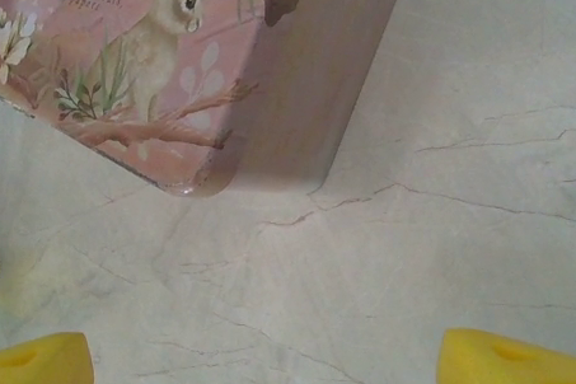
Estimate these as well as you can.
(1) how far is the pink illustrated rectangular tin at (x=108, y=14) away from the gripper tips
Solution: It's 134 millimeters.
